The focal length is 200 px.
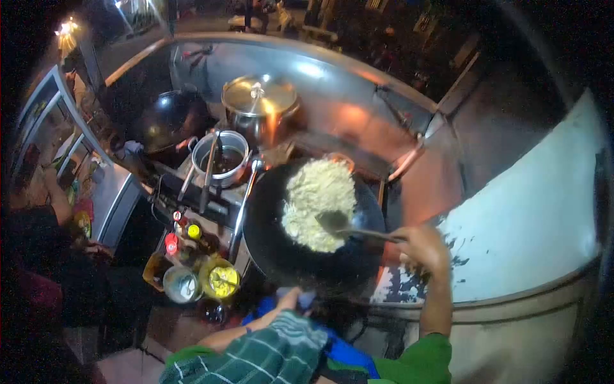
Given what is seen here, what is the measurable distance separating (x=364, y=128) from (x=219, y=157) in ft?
2.23

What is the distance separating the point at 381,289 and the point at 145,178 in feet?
3.96

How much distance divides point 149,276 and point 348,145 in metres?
1.04

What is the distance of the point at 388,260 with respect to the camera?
0.68 m

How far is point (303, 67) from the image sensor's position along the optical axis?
77.0 centimetres

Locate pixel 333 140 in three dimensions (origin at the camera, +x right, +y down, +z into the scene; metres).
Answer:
(0.117, -0.280, 0.931)

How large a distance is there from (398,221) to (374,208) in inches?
13.97

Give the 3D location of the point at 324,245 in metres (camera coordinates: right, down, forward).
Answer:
(0.054, 0.171, 0.699)

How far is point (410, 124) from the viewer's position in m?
0.80

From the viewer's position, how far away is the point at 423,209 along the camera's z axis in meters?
0.84

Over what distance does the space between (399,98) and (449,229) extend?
0.64 metres

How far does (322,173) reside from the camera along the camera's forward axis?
68.0 cm

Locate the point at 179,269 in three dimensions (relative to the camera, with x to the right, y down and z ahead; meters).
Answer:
(-0.481, 0.263, 0.572)

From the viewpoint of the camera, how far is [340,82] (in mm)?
774

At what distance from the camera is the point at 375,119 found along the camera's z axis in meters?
0.84

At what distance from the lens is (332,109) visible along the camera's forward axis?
33.04 inches

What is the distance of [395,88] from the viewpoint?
0.75m

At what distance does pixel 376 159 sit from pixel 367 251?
19.94 inches
